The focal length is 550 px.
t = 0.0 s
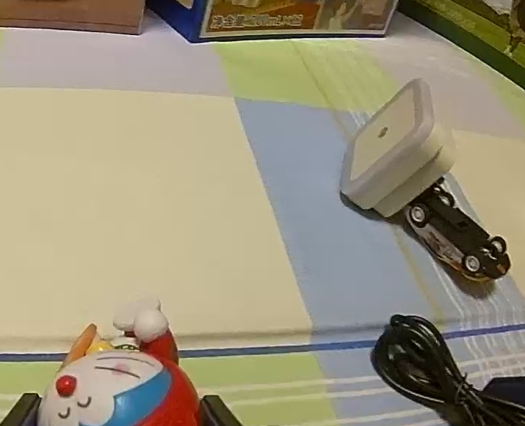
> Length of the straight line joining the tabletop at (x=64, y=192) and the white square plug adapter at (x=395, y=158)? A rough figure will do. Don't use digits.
Sixteen centimetres.
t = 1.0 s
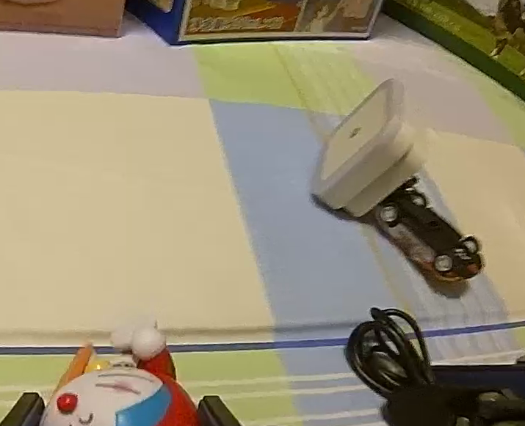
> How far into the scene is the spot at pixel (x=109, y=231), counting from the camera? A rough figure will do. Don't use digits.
Twenty-four centimetres.
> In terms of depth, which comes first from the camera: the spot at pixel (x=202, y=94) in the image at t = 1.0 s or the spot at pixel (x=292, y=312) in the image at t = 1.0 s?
The spot at pixel (x=292, y=312) in the image at t = 1.0 s.
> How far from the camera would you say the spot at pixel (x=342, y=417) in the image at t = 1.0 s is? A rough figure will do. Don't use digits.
Twenty-one centimetres.
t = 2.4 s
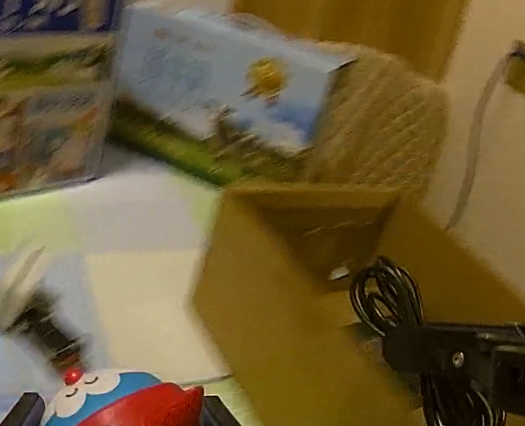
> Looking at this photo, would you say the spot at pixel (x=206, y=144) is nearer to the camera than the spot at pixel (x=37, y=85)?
No.
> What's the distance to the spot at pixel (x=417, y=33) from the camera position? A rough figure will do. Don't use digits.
Ninety-eight centimetres.
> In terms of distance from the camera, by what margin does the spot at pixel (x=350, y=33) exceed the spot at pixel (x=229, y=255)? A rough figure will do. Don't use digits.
Forty-seven centimetres.
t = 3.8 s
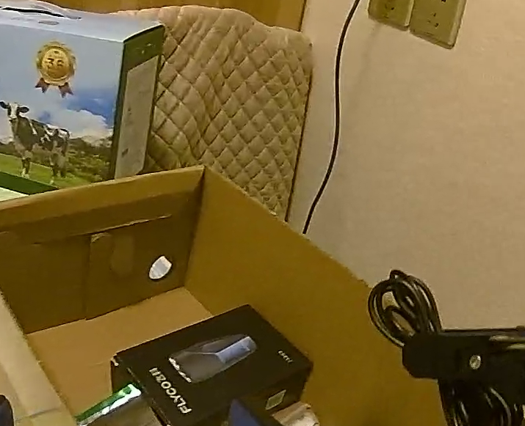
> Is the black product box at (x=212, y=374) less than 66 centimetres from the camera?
Yes.
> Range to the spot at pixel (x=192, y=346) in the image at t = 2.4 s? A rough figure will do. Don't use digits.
Forty-six centimetres.
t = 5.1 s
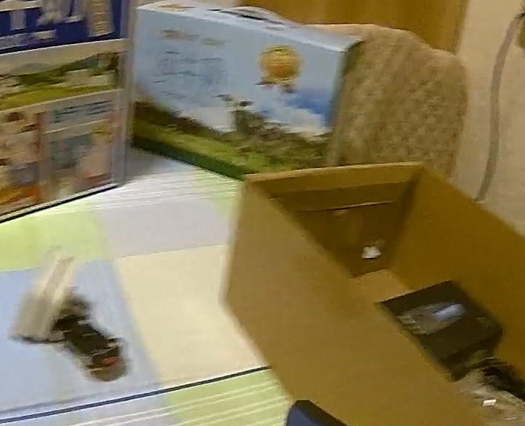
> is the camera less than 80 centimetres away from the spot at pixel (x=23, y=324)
Yes.
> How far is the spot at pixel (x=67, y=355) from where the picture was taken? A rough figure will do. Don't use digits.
Forty-one centimetres.
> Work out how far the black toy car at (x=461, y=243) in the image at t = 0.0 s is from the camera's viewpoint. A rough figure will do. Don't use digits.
Twenty-seven centimetres.
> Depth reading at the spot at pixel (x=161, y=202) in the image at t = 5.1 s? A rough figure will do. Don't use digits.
Sixty-five centimetres.
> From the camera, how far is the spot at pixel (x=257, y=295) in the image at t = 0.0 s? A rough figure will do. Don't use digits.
Twenty-three centimetres.
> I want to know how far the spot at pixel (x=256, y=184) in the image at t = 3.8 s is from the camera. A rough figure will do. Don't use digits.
Ninety-nine centimetres.
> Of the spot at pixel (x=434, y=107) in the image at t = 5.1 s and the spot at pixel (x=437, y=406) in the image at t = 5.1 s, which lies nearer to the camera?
The spot at pixel (x=437, y=406) in the image at t = 5.1 s.
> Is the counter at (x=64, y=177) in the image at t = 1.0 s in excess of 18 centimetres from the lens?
Yes.
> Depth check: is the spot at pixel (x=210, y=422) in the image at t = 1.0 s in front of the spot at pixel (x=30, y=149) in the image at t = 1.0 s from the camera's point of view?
Yes.
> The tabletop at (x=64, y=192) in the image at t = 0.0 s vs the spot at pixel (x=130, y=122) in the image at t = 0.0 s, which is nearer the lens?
The tabletop at (x=64, y=192) in the image at t = 0.0 s.
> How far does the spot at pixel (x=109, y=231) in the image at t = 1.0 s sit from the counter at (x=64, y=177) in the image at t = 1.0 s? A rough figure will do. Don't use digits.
Four centimetres.
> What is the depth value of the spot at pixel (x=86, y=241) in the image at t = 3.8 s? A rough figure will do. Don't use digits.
Forty-one centimetres.
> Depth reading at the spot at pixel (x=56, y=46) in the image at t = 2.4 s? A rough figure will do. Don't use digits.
Fifty-one centimetres.
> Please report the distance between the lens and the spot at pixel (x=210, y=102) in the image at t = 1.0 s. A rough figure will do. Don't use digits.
Thirty-four centimetres.
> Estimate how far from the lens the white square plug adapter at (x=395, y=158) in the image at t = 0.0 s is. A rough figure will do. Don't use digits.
Twenty-six centimetres.
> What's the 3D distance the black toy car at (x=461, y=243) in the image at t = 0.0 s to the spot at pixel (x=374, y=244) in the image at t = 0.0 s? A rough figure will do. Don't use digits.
Five centimetres.
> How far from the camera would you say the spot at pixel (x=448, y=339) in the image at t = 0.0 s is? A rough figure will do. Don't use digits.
Twenty-five centimetres.
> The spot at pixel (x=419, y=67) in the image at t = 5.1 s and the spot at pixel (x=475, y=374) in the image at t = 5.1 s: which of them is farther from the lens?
The spot at pixel (x=419, y=67) in the image at t = 5.1 s.
